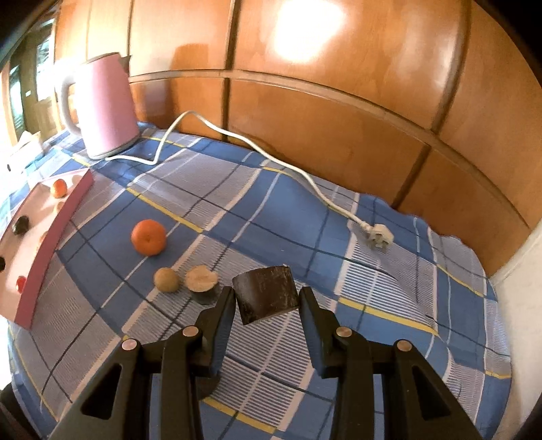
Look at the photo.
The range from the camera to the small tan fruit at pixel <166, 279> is 183 millimetres.
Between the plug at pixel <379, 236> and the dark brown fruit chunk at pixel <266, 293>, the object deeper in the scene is the plug.
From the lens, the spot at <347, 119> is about 292 millimetres away.
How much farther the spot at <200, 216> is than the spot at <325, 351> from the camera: 197 millimetres.
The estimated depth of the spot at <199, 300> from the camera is 188 millimetres.
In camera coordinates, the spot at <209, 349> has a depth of 68 millimetres.
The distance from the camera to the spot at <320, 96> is 285 millimetres.
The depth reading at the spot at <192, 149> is 375 millimetres.
